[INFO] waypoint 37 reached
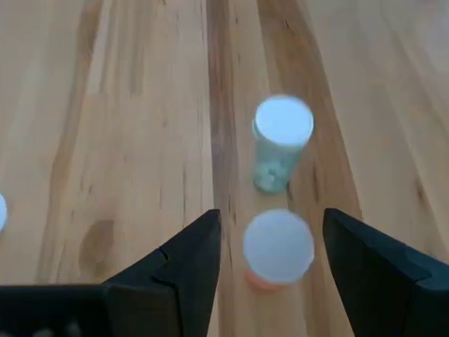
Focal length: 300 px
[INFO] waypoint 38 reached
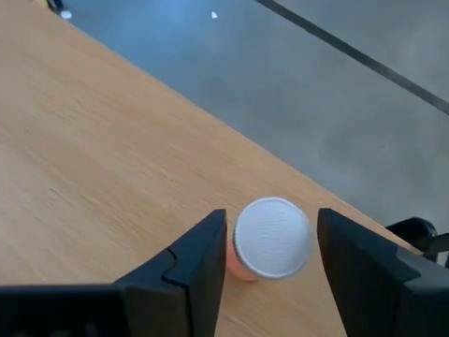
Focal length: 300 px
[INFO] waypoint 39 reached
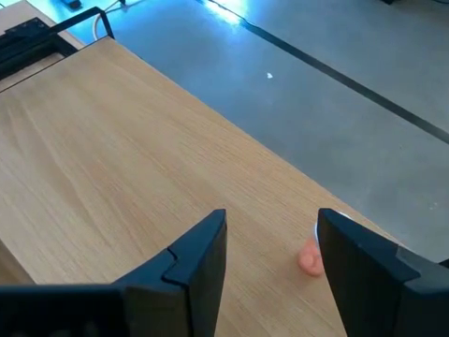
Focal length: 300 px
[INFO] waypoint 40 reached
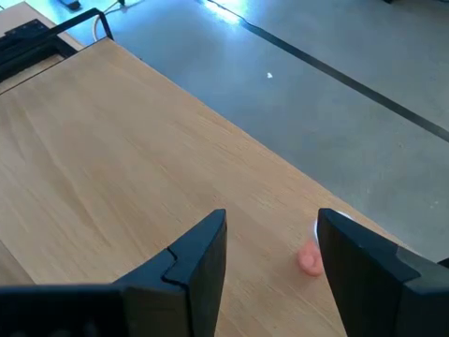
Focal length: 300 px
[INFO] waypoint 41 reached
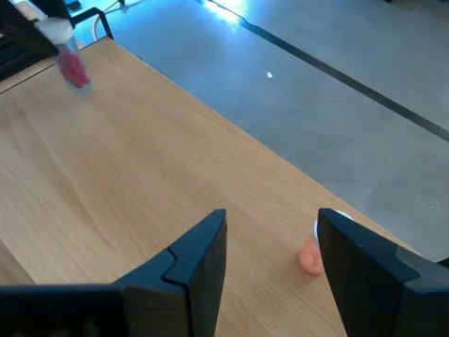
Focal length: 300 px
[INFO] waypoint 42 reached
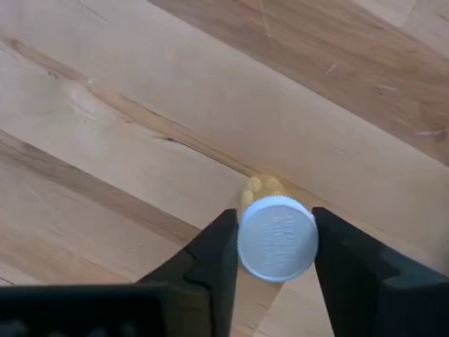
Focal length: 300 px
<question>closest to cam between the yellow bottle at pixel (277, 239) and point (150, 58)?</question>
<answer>The yellow bottle at pixel (277, 239), it seems.</answer>
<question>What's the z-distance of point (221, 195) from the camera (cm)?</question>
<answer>Around 15.9 centimeters.</answer>
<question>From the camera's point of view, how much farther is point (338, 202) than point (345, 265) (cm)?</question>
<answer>Point (338, 202) is farther by 8.5 centimeters.</answer>
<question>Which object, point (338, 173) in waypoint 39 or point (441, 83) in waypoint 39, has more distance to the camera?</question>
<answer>Point (441, 83) in waypoint 39, by depth.</answer>
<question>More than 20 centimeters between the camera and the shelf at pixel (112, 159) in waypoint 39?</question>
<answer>Yep.</answer>
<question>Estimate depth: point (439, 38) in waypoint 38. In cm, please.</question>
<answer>Depth: 169.8 centimeters.</answer>
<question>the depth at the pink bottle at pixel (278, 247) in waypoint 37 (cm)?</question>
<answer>Estimated at 10.8 centimeters.</answer>
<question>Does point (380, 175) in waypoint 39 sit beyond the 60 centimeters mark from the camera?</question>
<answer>Yep.</answer>
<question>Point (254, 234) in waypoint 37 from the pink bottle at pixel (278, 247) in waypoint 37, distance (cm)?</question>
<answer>1.0 centimeters or so.</answer>
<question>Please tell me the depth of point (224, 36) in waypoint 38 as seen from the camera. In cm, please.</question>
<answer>Maybe 151.3 centimeters.</answer>
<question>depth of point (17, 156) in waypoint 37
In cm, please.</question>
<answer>Roughly 20.0 centimeters from the viewpoint.</answer>
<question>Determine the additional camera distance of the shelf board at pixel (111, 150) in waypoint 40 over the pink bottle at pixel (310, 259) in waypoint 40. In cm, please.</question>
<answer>Around 5.1 centimeters deeper.</answer>
